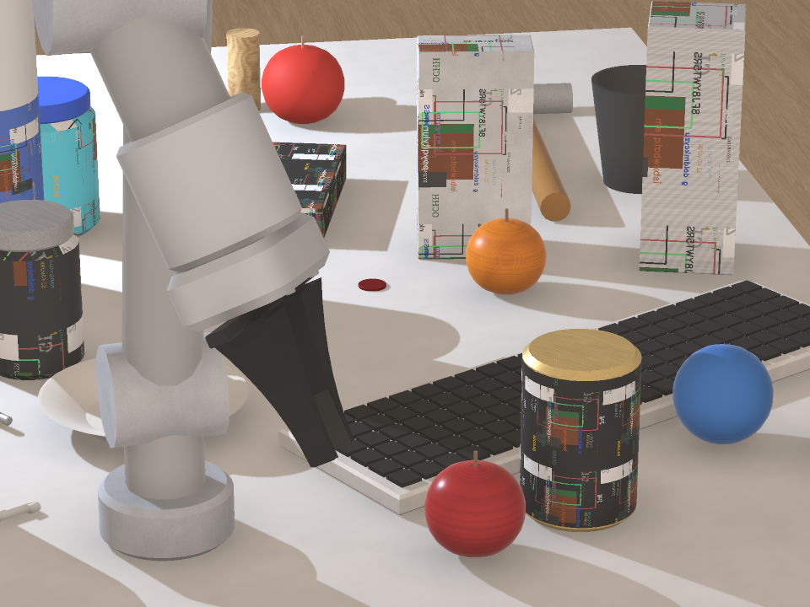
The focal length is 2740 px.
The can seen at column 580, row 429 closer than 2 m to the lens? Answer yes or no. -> Yes
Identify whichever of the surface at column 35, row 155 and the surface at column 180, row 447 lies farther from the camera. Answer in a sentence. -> The surface at column 35, row 155 is farther.
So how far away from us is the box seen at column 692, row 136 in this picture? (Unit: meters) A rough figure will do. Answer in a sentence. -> Its depth is about 2.1 m.
